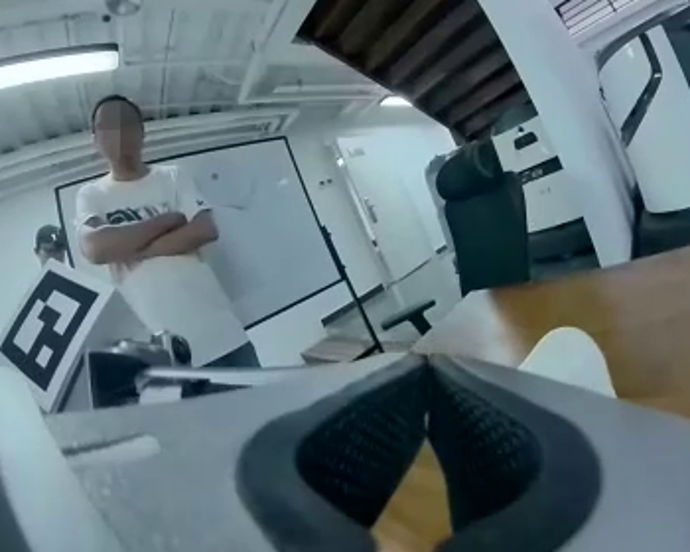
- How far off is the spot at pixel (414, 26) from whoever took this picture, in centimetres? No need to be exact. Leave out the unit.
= 178
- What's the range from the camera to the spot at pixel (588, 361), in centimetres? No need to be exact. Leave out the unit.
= 22
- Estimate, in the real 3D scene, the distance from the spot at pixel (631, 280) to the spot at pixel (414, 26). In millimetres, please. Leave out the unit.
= 2440
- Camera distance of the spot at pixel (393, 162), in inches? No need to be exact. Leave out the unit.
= 162
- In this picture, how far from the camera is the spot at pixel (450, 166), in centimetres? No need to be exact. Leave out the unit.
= 100
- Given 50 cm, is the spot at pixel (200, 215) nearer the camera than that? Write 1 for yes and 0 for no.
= 0
